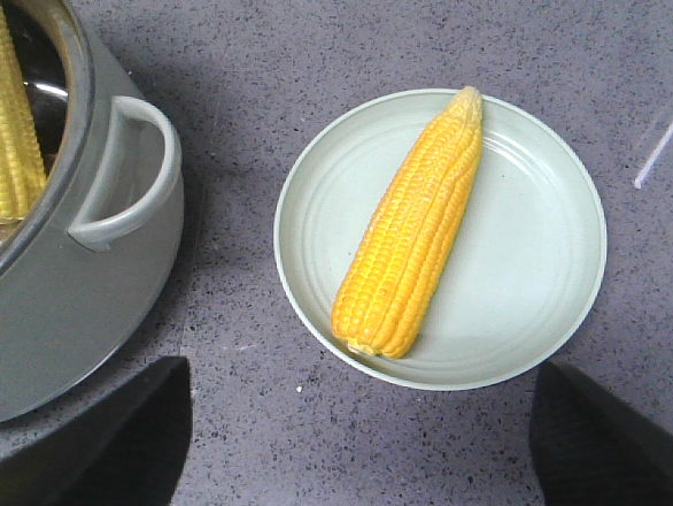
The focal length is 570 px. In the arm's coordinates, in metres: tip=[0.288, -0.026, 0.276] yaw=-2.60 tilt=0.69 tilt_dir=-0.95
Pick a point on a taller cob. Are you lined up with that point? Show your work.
Taller cob: at (386, 290)
Going straight down, the gripper lands at: (386, 435)
Gap right in the image ≈ 0.001 m
Gap up in the image ≈ 0.072 m
Image right, in the arm's axes = (cos(yaw), sin(yaw)) = (cos(-2.60), sin(-2.60)) = (-0.857, -0.516)
Image up, in the arm's axes = (-sin(yaw), cos(yaw)) = (0.516, -0.857)
Move = gap right × image right + gap up × image up = 0.001 × (-0.857, -0.516) + 0.072 × (0.516, -0.857) = (0.036, -0.062) m
Goal = tip + move = (0.288, -0.026) + (0.036, -0.062) = (0.324, -0.088) m
Length of the move = √(0.036² + (-0.062)²) = 0.072 m
Lined up (within 0.02 m)? 0.072 ≥ 0.02, so no
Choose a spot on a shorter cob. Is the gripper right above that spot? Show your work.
Shorter cob: at (21, 161)
Going straight down, the gripper lands at: (386, 435)
Gap right in the image ≈ -0.186 m
Gap up in the image ≈ 0.132 m
Image right, in the arm's axes = (cos(yaw), sin(yaw)) = (cos(-2.60), sin(-2.60)) = (-0.857, -0.516)
Image up, in the arm's axes = (-sin(yaw), cos(yaw)) = (0.516, -0.857)
Move = gap right × image right + gap up × image up = -0.186 × (-0.857, -0.516) + 0.132 × (0.516, -0.857) = (0.228, -0.017) m
Goal = tip + move = (0.288, -0.026) + (0.228, -0.017) = (0.516, -0.043) m
Length of the move = √(0.228² + (-0.017)²) = 0.229 m
Lined up (within 0.02 m)? 0.229 ≥ 0.02, so no
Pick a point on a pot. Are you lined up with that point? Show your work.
Pot: at (87, 261)
Going straight down, the gripper lands at: (386, 435)
Gap right in the image ≈ -0.136 m
Gap up in the image ≈ 0.073 m
Image right, in the arm's axes = (cos(yaw), sin(yaw)) = (cos(-2.60), sin(-2.60)) = (-0.857, -0.516)
Image up, in the arm's axes = (-sin(yaw), cos(yaw)) = (0.516, -0.857)
Move = gap right × image right + gap up × image up = -0.136 × (-0.857, -0.516) + 0.073 × (0.516, -0.857) = (0.154, 0.008) m
Goal = tip + move = (0.288, -0.026) + (0.154, 0.008) = (0.442, -0.018) m
Length of the move = √(0.154² + 0.008²) = 0.154 m
Lined up (within 0.02 m)? 0.154 ≥ 0.02, so no
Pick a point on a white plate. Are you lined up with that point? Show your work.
White plate: at (519, 284)
Going straight down, the gripper lands at: (386, 435)
Gap right in the image ≈ 0.080 m
Gap up in the image ≈ 0.087 m
Image right, in the arm's axes = (cos(yaw), sin(yaw)) = (cos(-2.60), sin(-2.60)) = (-0.857, -0.516)
Image up, in the arm's axes = (-sin(yaw), cos(yaw)) = (0.516, -0.857)
Move = gap right × image right + gap up × image up = 0.080 × (-0.857, -0.516) + 0.087 × (0.516, -0.857) = (-0.024, -0.116) m
Goal = tip + move = (0.288, -0.026) + (-0.024, -0.116) = (0.264, -0.142) m
Length of the move = √((-0.024)² + (-0.116)²) = 0.118 m
Lined up (within 0.02 m)? 0.118 ≥ 0.02, so no
